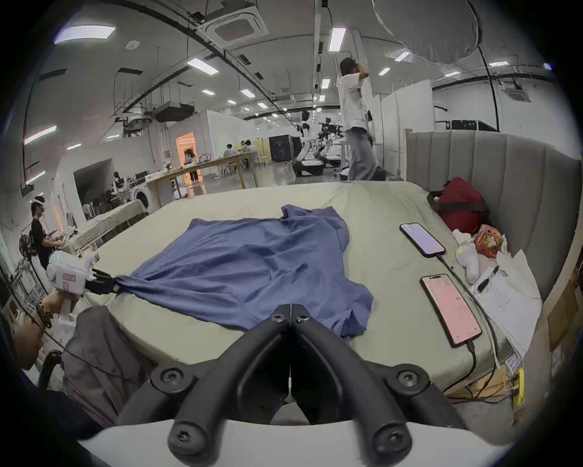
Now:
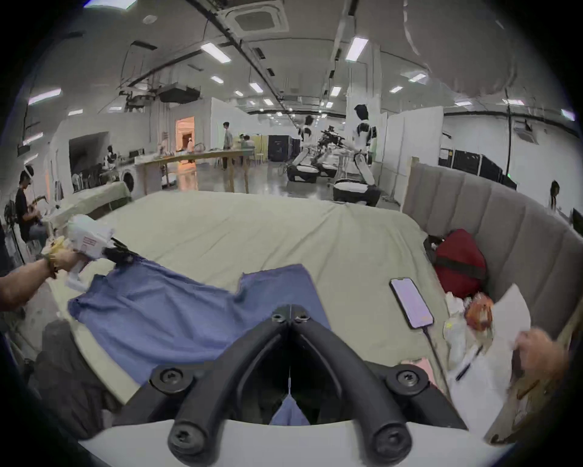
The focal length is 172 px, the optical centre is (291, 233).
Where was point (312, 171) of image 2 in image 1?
[317, 164]
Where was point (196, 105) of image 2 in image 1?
[193, 120]
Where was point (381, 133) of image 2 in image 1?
[377, 116]
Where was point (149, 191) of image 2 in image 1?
[163, 204]
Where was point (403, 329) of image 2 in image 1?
[418, 257]
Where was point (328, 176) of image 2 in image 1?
[333, 167]
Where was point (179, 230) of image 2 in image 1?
[207, 220]
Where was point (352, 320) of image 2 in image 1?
[372, 253]
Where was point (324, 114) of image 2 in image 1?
[319, 108]
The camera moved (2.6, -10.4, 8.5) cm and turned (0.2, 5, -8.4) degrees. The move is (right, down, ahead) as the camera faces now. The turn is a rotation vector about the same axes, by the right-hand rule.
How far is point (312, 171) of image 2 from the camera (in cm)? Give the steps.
In image 1: (317, 164)
Lens distortion: small
Corrected for the turn = (317, 164) rotated by (-0.2, -5, 8.4) degrees = (311, 169)
Parallax in y = 169 − 171 = -2 px, too small to triangulate
Estimated depth ≈ 360.9 cm
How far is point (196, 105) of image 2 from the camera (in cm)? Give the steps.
In image 1: (193, 120)
Lens distortion: too large to triangulate
Estimated depth ≈ 511.0 cm
